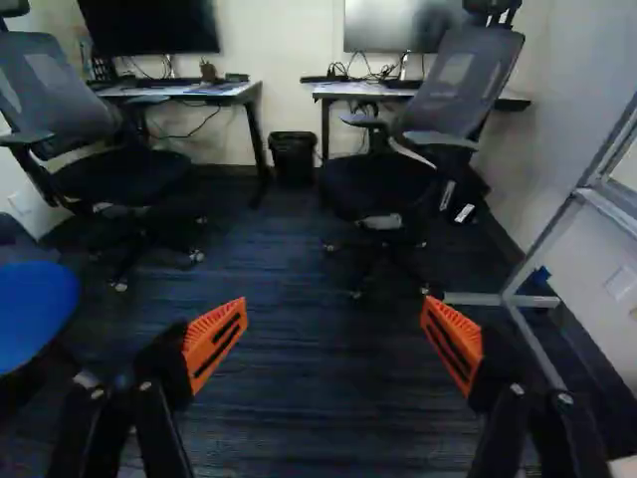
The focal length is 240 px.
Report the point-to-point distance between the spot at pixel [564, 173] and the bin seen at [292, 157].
Approx. 1.70 meters.
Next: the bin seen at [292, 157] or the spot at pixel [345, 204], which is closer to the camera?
The spot at pixel [345, 204].
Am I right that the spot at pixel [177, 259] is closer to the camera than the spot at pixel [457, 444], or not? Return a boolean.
False
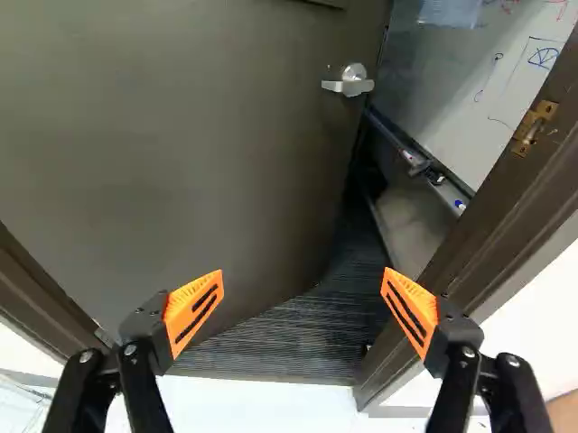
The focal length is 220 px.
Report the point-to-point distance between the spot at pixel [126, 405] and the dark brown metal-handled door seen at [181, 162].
Approx. 0.57 meters.
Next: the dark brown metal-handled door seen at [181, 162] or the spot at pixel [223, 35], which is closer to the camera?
The spot at pixel [223, 35].
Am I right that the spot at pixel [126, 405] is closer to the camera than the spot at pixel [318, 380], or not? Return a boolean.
True
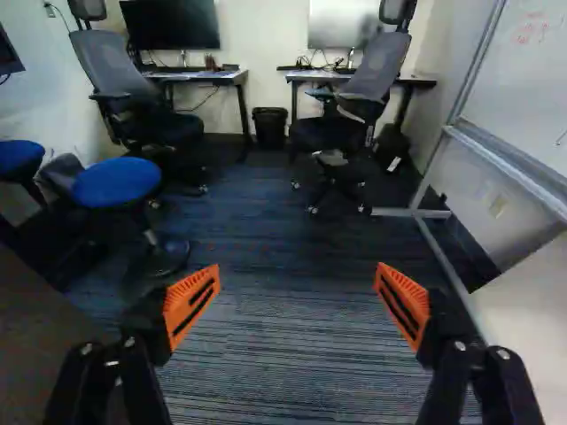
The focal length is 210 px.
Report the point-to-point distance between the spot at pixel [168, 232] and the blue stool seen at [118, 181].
Approx. 0.63 meters.
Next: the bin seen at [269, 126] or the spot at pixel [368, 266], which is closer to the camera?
The spot at pixel [368, 266].
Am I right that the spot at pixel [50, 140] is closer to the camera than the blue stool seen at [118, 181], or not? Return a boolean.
False
